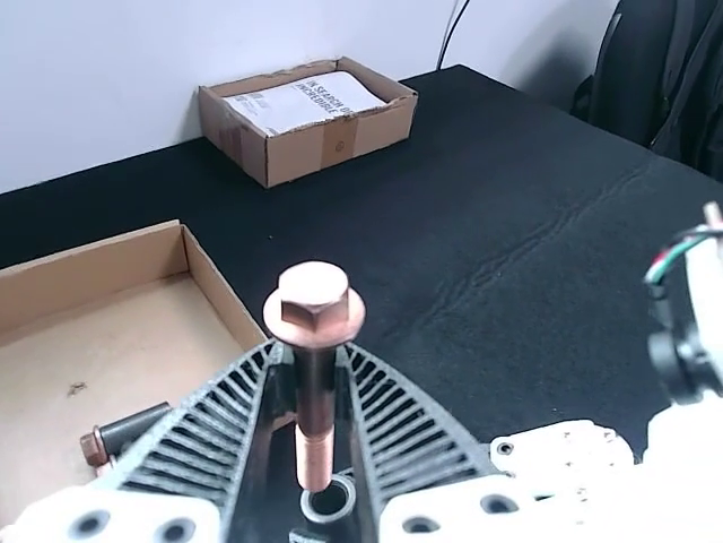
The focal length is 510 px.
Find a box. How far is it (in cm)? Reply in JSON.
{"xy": [277, 158], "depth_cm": 44.1}
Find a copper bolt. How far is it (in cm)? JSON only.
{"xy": [314, 313], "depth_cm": 10.0}
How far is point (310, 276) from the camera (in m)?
0.111
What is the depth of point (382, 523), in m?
0.072
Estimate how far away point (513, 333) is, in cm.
37.6
